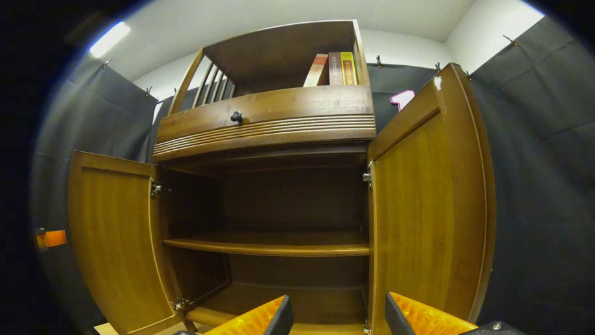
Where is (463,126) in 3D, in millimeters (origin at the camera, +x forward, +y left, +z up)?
(112, -114, 40)

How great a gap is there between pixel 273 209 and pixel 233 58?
2.519 feet

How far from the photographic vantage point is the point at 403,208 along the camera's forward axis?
23.0cm

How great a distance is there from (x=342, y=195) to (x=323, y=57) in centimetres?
60.1

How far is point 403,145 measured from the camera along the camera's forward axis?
23.2 centimetres

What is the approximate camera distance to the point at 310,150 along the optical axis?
424 mm

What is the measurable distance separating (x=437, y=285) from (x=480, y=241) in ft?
0.249

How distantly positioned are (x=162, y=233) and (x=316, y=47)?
0.917 m

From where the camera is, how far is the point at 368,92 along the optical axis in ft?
1.362

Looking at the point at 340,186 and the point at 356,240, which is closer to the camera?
the point at 356,240

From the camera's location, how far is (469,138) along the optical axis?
105 millimetres

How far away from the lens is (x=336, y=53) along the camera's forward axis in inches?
26.31

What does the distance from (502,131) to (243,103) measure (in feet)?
3.559

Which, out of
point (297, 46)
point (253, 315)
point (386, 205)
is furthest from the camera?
point (297, 46)

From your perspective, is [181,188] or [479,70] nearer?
[181,188]

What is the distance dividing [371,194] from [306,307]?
0.487m

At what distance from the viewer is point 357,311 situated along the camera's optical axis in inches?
18.46

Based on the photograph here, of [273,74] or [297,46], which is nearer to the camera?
[297,46]

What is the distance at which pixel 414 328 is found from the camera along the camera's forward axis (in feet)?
0.213

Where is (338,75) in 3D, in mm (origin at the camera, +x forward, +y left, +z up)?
(625, -119, 353)

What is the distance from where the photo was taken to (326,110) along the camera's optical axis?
420mm

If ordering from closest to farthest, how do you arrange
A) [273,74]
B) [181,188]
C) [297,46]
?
[181,188] < [297,46] < [273,74]

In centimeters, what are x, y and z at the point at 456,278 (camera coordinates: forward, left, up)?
(9.9, -11.6, -9.0)
